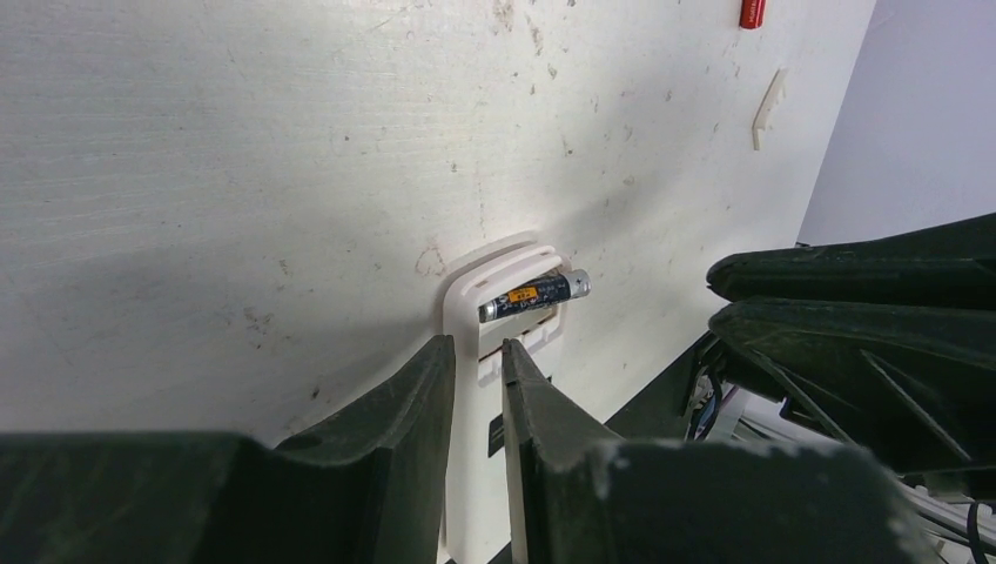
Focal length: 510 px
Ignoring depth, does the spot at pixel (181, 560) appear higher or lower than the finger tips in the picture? lower
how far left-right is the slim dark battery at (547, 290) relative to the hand right by 0.022 metres
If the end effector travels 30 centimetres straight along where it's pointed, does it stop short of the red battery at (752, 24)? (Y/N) N
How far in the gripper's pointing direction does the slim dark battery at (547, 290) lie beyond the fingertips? ~0.025 metres
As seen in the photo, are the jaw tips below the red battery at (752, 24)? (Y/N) Y
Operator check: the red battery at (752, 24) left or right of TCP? right
